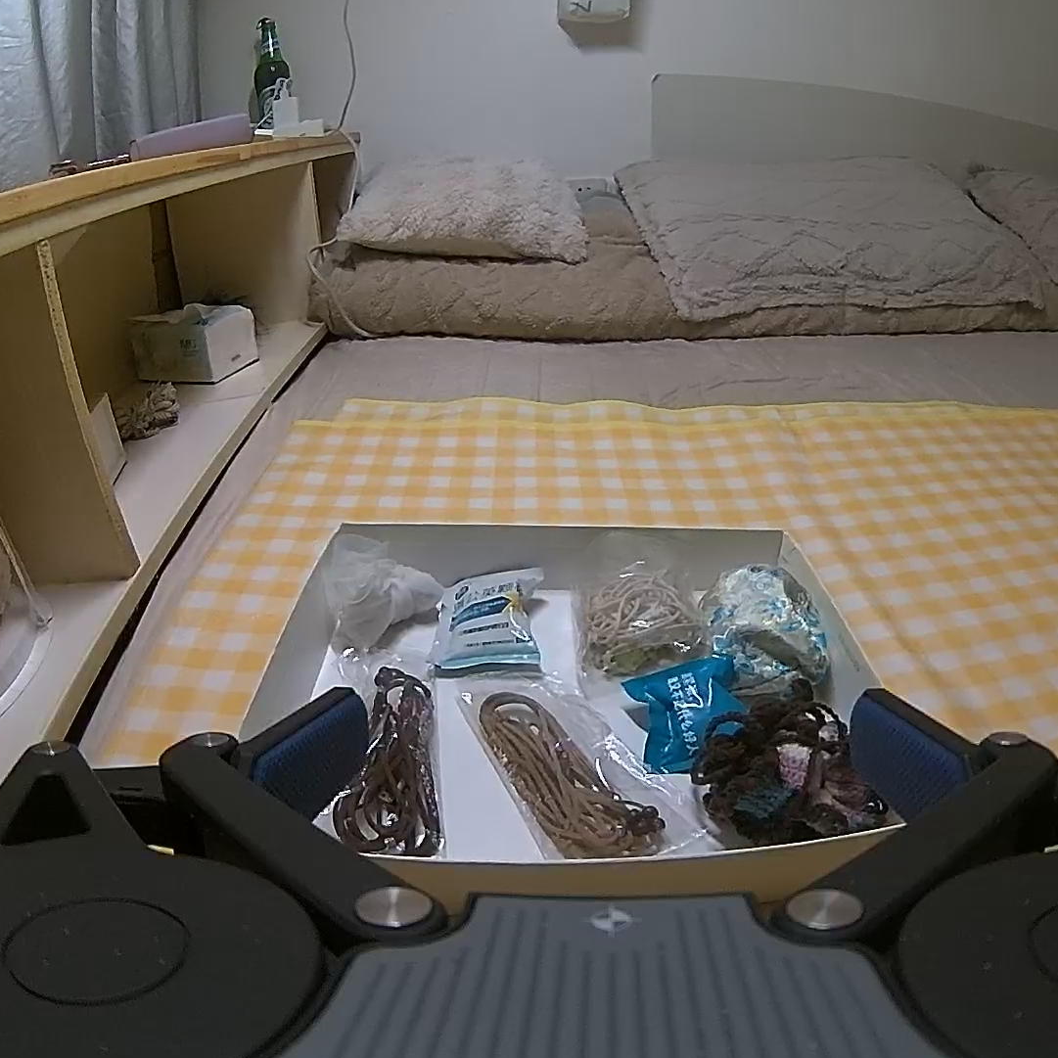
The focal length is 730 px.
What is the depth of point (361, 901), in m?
0.061
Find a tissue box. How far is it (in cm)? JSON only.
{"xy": [196, 345], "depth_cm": 77.7}
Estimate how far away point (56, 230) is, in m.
0.338
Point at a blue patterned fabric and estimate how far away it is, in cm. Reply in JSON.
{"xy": [768, 614], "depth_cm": 41.8}
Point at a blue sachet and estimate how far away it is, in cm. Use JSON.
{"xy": [677, 707], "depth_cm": 38.2}
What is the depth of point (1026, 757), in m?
0.082
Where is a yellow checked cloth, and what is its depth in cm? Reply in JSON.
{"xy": [954, 516], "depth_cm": 61.9}
